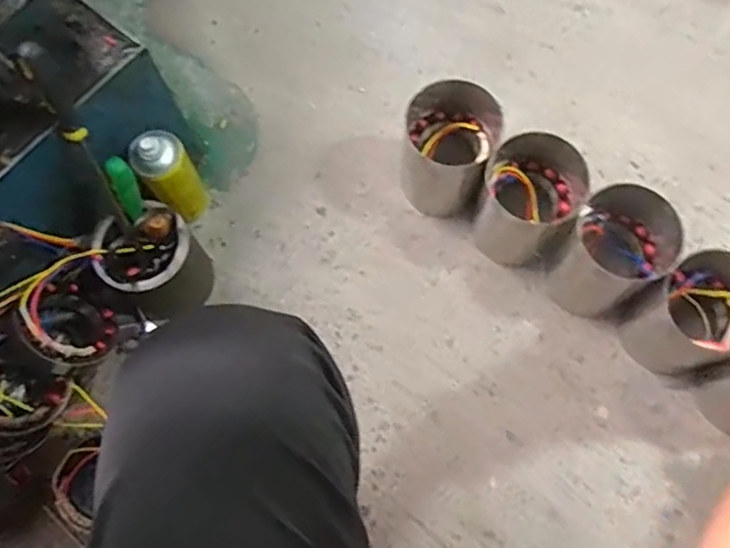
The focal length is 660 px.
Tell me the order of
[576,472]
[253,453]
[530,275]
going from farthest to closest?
1. [530,275]
2. [576,472]
3. [253,453]

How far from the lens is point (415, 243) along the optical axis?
91.4 centimetres

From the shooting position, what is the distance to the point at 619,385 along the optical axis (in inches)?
34.19

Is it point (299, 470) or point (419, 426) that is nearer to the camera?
point (299, 470)

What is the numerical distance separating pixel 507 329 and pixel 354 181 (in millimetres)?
300

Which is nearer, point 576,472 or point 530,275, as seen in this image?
point 576,472

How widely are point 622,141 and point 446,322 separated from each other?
0.381m

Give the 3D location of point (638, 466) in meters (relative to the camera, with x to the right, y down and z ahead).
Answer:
(0.345, 0.243, 0.837)

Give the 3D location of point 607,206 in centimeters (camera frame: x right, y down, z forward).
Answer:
(29.1, -8.1, 79.4)

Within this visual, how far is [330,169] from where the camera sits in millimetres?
960

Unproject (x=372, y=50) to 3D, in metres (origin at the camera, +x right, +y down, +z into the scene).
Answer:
(0.011, -0.344, 1.022)

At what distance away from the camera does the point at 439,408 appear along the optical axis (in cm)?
86.5

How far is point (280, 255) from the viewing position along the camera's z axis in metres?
0.920

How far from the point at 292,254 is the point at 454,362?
26.7 centimetres

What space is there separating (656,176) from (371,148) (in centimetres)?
40.8

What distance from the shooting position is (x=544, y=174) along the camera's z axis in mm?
860

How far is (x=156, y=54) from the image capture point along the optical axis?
990 mm

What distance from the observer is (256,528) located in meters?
0.366

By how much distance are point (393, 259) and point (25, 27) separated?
20.11 inches

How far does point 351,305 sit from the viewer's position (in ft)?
2.968

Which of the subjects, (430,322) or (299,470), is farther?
(430,322)

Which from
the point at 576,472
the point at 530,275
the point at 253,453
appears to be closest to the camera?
the point at 253,453

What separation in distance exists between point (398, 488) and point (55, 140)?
1.863ft
